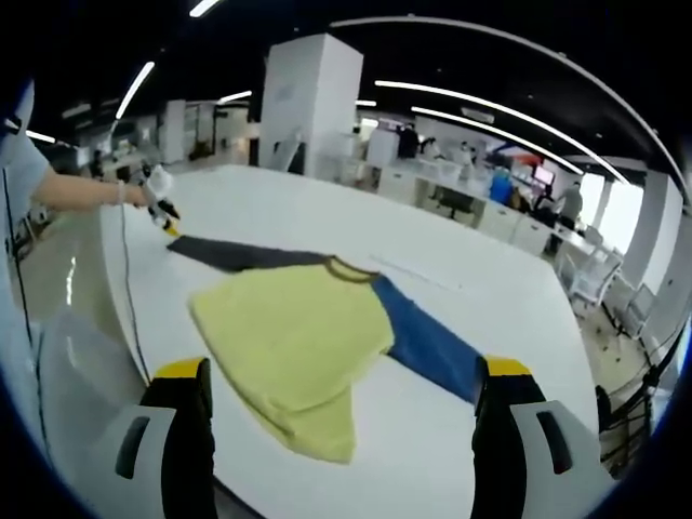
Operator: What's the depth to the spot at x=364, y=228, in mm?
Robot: 770 mm.
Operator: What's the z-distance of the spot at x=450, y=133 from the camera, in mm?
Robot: 5303 mm.
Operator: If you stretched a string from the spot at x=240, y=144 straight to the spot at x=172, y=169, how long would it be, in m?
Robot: 2.028 m.
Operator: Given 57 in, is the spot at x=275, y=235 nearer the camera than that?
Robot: Yes.
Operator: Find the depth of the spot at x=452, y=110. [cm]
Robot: 473.6 cm.
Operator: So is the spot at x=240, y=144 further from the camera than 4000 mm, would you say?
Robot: Yes.
